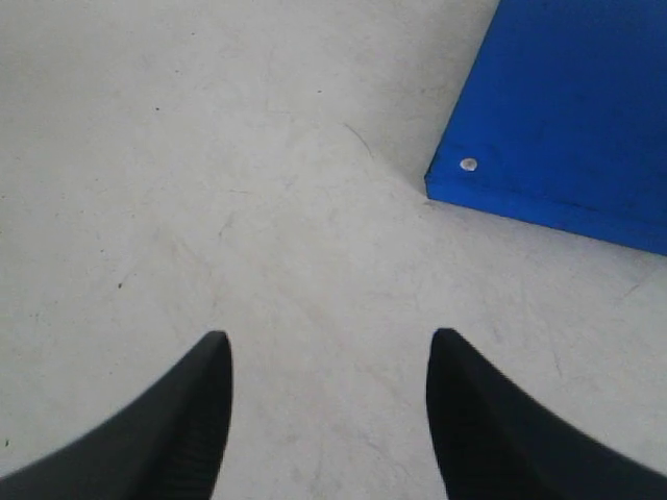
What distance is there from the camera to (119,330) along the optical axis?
287 millimetres

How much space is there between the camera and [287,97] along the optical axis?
1.074 feet

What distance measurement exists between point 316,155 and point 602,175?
0.149 meters

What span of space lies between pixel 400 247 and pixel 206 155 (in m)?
0.140

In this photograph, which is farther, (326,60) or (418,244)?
(326,60)

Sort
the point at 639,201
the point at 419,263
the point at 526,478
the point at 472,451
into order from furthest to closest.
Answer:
the point at 419,263
the point at 639,201
the point at 472,451
the point at 526,478

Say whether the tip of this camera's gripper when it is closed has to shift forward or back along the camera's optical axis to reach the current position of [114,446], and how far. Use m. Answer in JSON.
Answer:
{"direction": "back", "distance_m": 0.048}

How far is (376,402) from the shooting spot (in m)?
0.235

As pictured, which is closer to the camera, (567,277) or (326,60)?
(567,277)

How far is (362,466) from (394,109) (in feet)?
0.626

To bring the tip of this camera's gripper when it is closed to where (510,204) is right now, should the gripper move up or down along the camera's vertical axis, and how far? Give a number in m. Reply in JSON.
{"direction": "up", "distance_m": 0.043}

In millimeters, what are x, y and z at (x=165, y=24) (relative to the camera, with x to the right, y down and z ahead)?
(-126, -154, 390)

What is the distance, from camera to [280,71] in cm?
33.8

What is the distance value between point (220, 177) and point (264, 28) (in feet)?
0.392

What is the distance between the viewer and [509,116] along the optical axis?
0.843 ft

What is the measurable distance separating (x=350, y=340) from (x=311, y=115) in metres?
0.142

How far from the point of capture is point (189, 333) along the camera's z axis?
274 millimetres

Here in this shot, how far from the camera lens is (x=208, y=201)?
1.012ft

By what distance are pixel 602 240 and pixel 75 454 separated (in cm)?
23.2

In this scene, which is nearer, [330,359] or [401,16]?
[330,359]

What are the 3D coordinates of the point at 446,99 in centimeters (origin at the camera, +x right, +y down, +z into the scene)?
(6.6, -7.4, 29.5)

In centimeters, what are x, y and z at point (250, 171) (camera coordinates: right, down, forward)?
(-4.9, -3.5, 31.0)

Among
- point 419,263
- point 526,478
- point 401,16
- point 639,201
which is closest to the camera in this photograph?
point 526,478

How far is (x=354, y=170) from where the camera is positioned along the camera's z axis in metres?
0.291

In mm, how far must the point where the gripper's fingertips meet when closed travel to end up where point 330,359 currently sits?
132

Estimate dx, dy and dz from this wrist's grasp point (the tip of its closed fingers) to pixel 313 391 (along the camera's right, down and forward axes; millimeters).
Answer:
(-8, 45, 124)

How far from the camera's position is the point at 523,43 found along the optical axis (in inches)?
10.87
